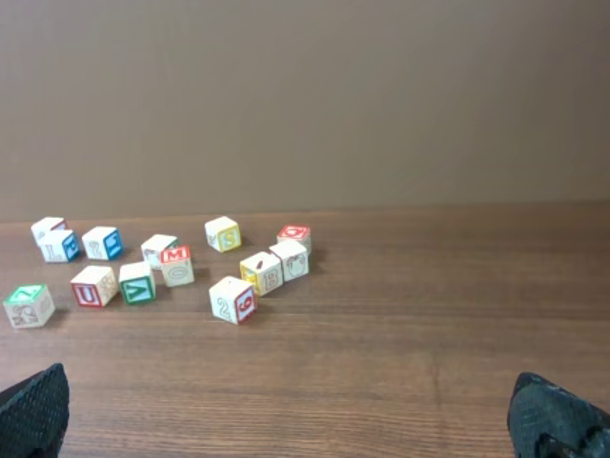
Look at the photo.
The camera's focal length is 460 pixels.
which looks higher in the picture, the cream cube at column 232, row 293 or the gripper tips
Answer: the cream cube at column 232, row 293
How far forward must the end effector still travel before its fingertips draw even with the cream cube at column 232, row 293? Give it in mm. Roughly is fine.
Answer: 281 mm
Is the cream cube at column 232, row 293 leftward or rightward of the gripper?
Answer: left
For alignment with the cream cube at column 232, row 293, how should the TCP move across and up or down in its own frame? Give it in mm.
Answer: left: 53 mm; down: 156 mm
